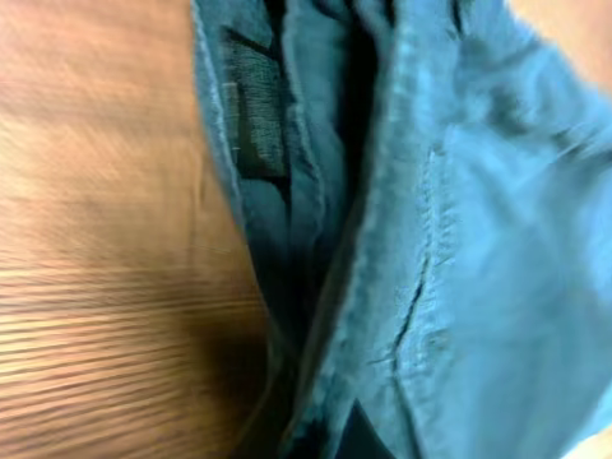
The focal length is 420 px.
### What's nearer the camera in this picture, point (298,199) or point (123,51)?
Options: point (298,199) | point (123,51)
point (123,51)

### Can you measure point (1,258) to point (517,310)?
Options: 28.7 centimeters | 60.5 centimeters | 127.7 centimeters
28.7 centimeters

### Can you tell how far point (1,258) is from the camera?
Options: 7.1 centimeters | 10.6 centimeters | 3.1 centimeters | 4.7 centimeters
10.6 centimeters

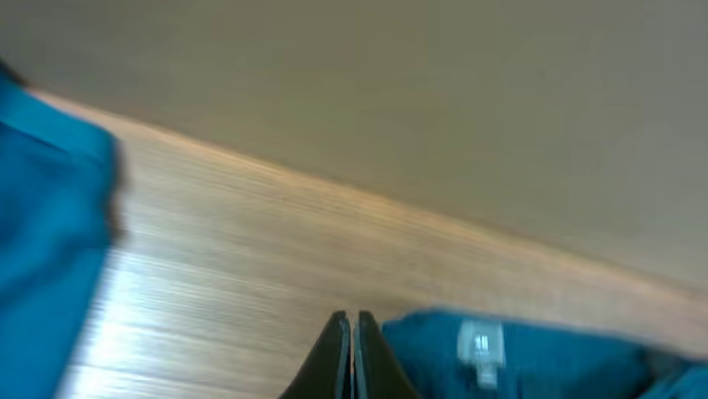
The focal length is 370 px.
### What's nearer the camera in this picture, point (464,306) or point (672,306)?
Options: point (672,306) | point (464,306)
point (464,306)

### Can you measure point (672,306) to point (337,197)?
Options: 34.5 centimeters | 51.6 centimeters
34.5 centimeters

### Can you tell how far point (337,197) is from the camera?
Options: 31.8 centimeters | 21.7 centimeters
31.8 centimeters

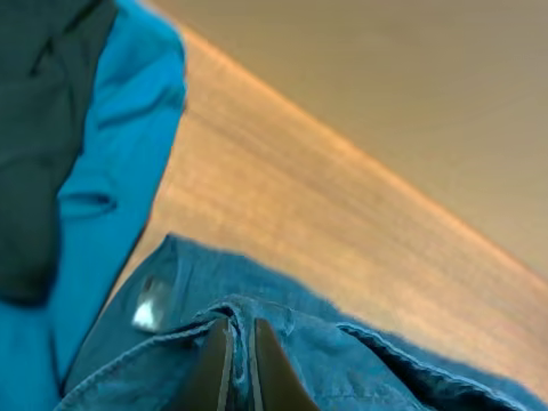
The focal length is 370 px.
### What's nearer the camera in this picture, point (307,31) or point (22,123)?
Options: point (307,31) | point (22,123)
point (22,123)

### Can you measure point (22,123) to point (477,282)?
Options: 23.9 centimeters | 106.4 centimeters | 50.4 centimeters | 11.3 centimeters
50.4 centimeters

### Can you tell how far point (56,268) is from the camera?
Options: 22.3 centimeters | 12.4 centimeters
22.3 centimeters

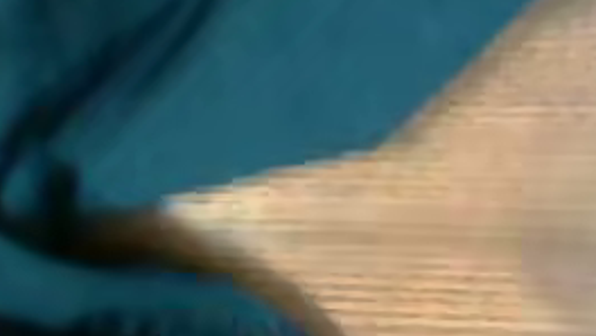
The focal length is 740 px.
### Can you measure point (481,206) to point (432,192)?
1.0 centimeters

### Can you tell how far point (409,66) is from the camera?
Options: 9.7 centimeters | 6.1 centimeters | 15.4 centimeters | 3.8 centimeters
15.4 centimeters

